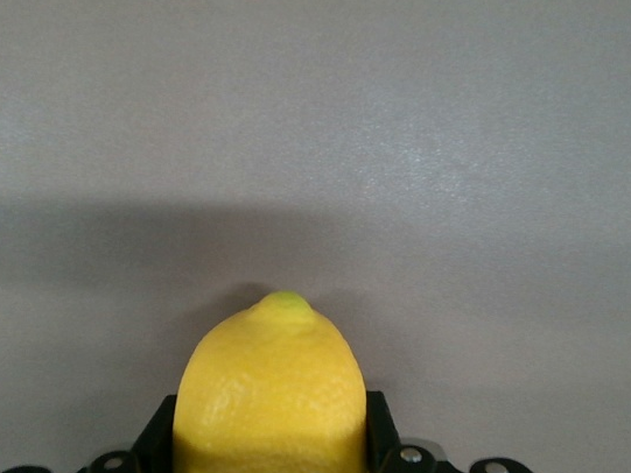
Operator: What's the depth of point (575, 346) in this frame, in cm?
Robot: Approximately 17.2 cm.
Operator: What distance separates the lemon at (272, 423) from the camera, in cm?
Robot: Approximately 12.1 cm.
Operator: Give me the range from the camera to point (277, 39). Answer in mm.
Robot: Approximately 157 mm.
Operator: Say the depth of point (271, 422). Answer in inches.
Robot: Approximately 4.7 in.
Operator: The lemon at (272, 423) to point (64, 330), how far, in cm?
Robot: Approximately 9.3 cm.
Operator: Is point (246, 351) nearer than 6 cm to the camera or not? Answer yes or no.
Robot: No.
